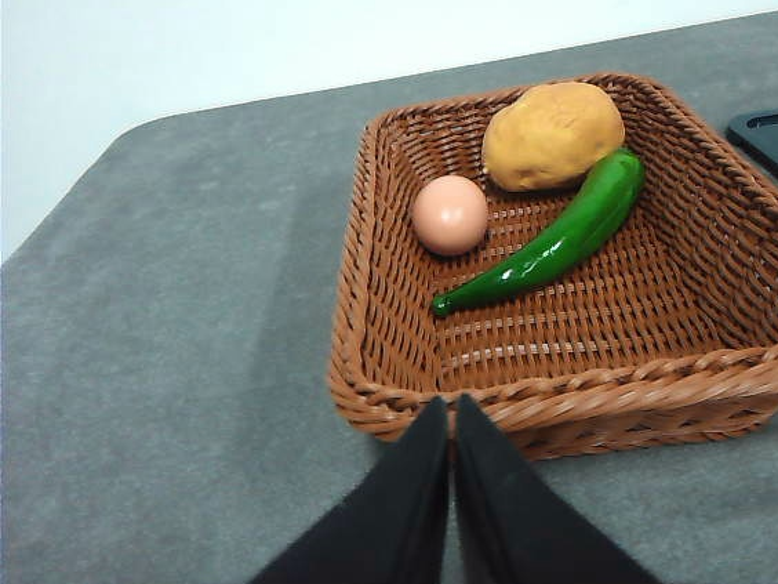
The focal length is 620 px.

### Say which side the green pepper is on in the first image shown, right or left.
right

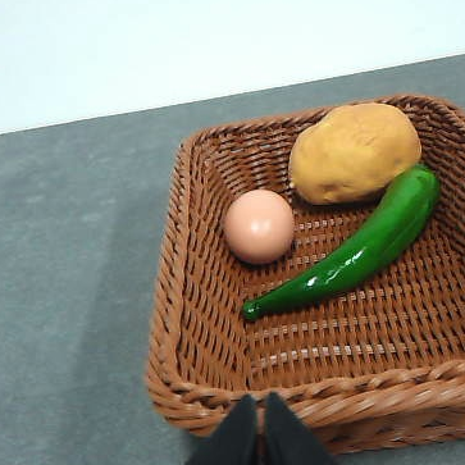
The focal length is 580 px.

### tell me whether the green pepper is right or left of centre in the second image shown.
right

